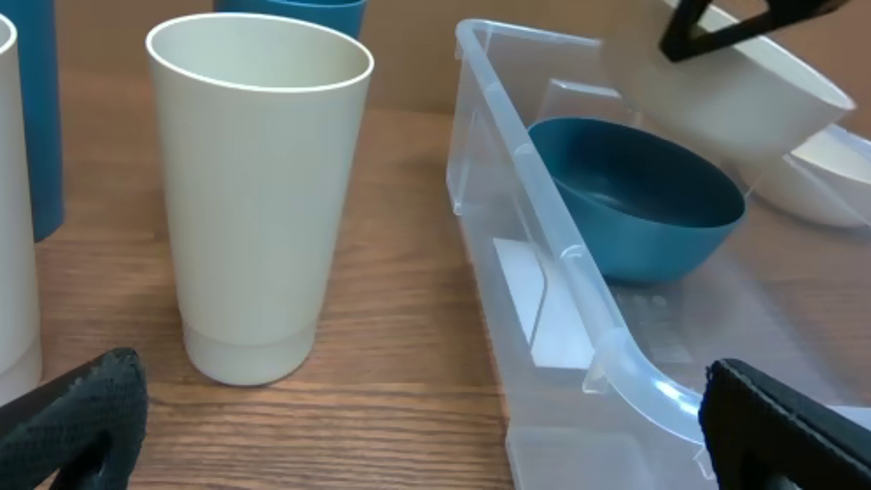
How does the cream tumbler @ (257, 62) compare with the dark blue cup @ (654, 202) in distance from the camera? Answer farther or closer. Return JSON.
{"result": "closer"}
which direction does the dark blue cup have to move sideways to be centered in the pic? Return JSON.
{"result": "left"}
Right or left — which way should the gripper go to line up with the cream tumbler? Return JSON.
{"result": "left"}
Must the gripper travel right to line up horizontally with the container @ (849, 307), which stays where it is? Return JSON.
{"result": true}
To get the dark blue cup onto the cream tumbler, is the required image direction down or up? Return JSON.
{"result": "up"}
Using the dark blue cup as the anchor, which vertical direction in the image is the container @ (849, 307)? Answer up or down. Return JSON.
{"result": "down"}
